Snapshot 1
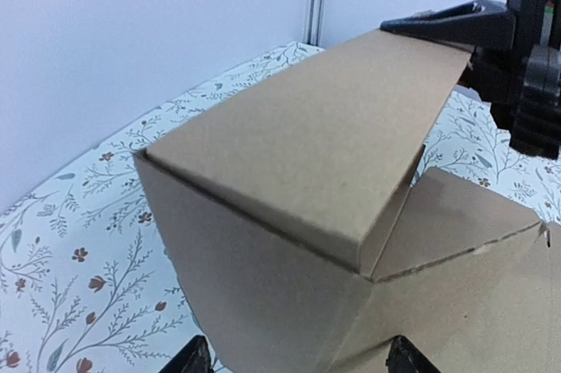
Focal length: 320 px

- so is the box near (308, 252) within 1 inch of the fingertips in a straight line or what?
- No.
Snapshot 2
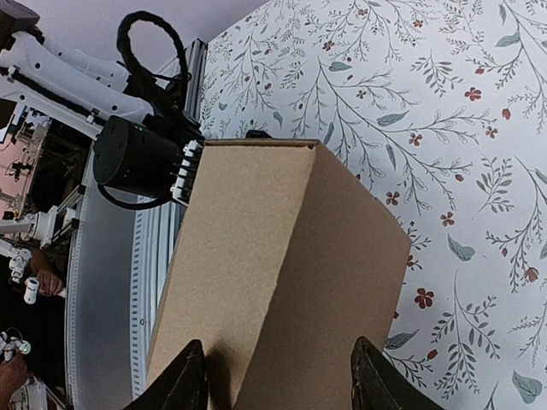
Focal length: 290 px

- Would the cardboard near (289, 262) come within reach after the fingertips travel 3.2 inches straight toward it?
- Yes.
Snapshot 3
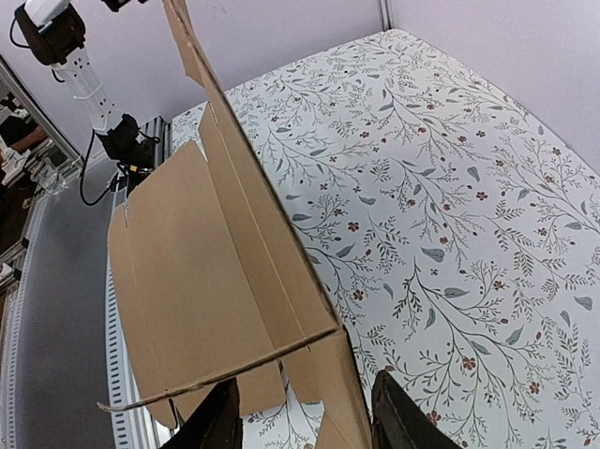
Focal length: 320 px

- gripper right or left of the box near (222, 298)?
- Right.
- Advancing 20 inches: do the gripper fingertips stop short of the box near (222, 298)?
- No.
